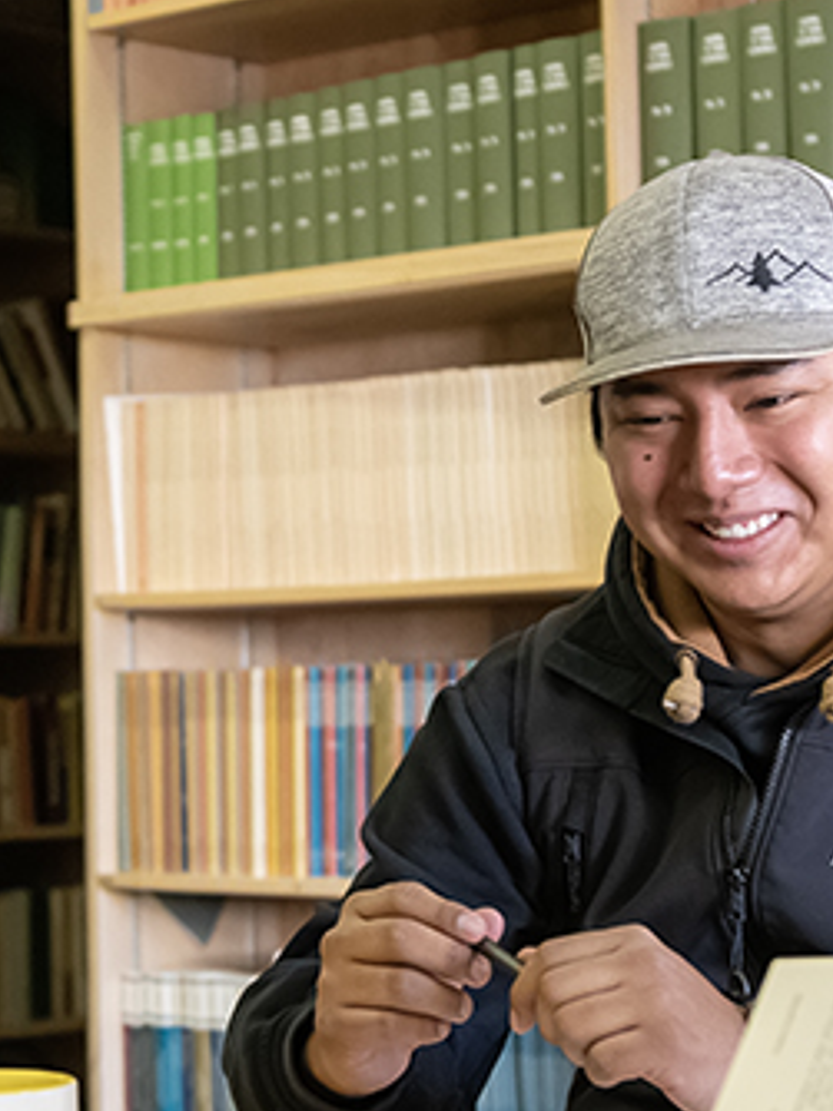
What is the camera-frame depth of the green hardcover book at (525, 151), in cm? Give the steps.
Edge pixels: (525, 45), (527, 235)
Actual size across the line of sight ≈ 22.9 cm
Size in pixels = sqrt((527 - 525)^2 + (235 - 45)^2) = 190 px
Focal length ≈ 2440 px
Distance = focal length * actual size / size in pixels = 2440 * 22.9 / 190 = 294.1 cm
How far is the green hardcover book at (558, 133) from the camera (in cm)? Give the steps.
Edge pixels: (557, 38), (562, 230)
Actual size across the line of sight ≈ 22.9 cm
Size in pixels = sqrt((562 - 557)^2 + (230 - 38)^2) = 192 px
Distance = focal length * actual size / size in pixels = 2440 * 22.9 / 192 = 291.0 cm
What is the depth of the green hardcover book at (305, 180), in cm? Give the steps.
Edge pixels: (302, 93), (304, 266)
Actual size across the line of sight ≈ 22.3 cm
Size in pixels = sqrt((304 - 302)^2 + (266 - 93)^2) = 173 px
Distance = focal length * actual size / size in pixels = 2440 * 22.3 / 173 = 314.5 cm
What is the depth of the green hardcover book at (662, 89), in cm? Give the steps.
Edge pixels: (665, 19), (668, 169)
Actual size across the line of sight ≈ 17.2 cm
Size in pixels = sqrt((668 - 665)^2 + (169 - 19)^2) = 150 px
Distance = focal length * actual size / size in pixels = 2440 * 17.2 / 150 = 279.8 cm
